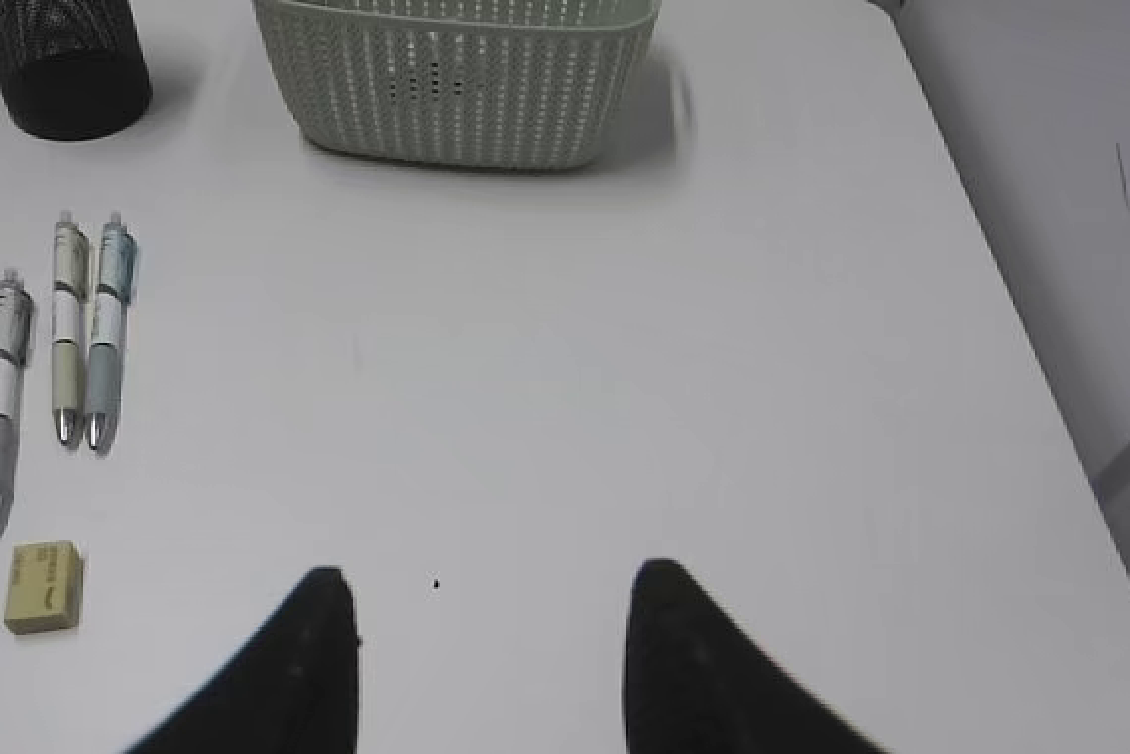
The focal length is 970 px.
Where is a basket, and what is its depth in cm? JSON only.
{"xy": [454, 80], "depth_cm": 46.1}
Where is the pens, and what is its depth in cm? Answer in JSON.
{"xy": [58, 348], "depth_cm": 41.2}
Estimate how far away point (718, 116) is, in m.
0.55
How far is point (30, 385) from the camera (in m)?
0.41
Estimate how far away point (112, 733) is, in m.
0.33
